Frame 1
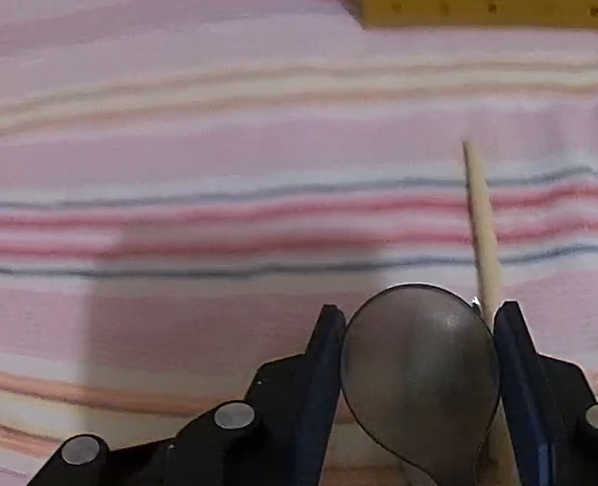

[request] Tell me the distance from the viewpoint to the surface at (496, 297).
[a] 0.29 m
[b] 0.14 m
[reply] b
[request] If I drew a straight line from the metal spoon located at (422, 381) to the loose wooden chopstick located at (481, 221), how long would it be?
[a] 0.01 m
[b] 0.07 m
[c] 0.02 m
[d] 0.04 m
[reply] b
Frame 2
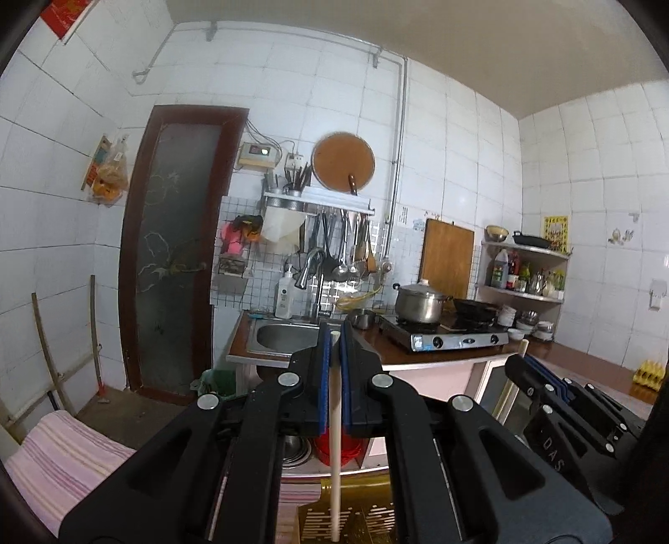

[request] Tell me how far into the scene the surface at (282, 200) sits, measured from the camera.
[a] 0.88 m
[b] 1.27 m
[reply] b
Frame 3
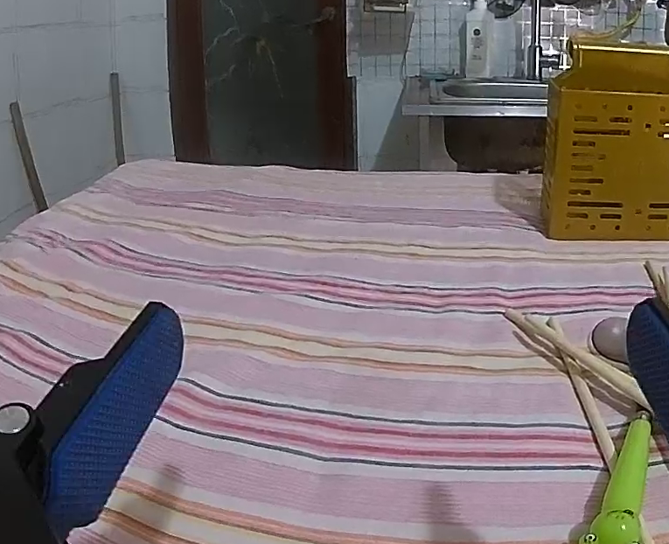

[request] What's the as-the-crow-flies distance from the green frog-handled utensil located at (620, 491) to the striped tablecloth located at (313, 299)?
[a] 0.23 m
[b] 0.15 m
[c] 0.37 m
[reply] a
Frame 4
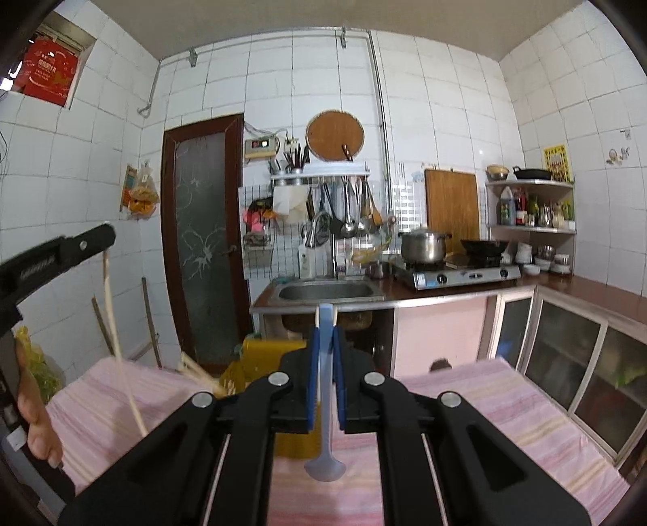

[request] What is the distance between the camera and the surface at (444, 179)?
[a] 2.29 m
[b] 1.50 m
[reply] b
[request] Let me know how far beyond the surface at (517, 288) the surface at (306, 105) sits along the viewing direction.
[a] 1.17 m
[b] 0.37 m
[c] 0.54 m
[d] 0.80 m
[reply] b
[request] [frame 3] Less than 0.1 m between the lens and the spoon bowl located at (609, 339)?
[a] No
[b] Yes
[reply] a
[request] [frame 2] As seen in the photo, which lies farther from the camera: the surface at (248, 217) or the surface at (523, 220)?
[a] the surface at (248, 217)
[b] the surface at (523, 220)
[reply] b
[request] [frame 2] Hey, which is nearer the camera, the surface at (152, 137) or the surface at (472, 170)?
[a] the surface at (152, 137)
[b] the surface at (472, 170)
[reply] a
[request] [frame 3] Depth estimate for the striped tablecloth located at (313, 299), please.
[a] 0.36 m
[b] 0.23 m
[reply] a
